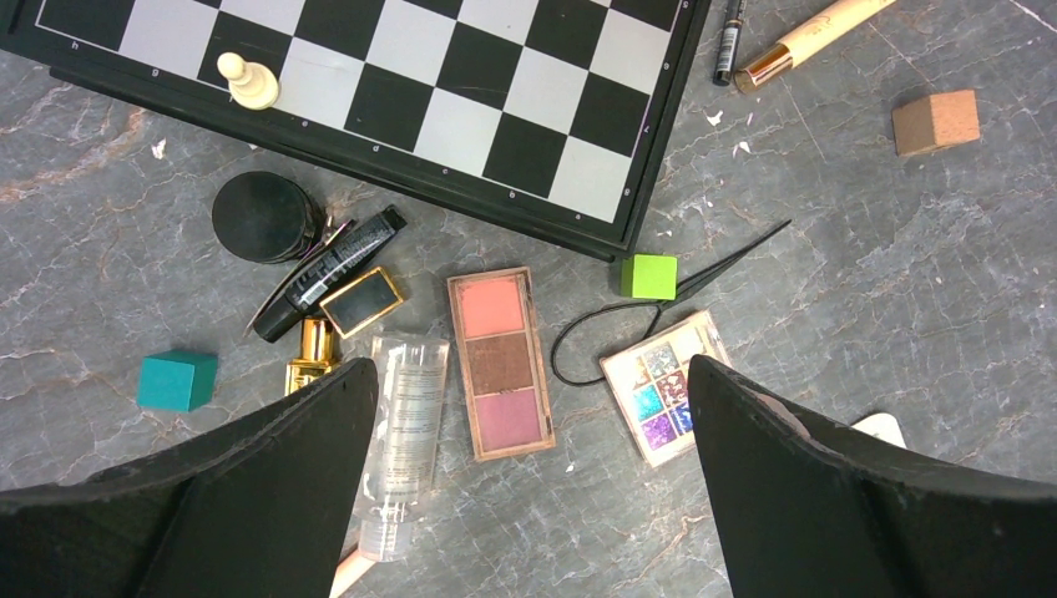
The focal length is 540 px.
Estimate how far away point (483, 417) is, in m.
0.307
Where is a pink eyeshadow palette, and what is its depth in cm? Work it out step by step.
Pixel: (494, 310)
Opposite edges: (487, 273), (515, 455)
Apparent span = √((515 - 487)² + (455 - 273)²) = 184 px
True span ≈ 10.6 cm
Distance from the camera = focal length · true span / apparent span = 540 · 10.6 / 184 = 31.1 cm
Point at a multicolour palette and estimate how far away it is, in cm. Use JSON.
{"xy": [643, 370], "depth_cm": 31.8}
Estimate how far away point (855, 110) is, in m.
0.339
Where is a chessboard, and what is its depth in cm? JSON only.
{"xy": [490, 105], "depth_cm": 27.1}
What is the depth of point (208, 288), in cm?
29.2
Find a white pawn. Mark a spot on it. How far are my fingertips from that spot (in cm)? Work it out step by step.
Where the fingertips would meet: at (529, 368), depth ≈ 14.9 cm
White pawn: at (251, 80), depth ≈ 24.3 cm
Forward = object depth - fingertip depth = 24.3 - 14.9 = 9.4 cm
Right of the fingertips ≈ -12.8 cm
Down from the fingertips ≈ -11.9 cm
Distance = √(forward² + right² + down²) = √(9.4² + (-12.8)² + (-11.9)²) = 19.8 cm
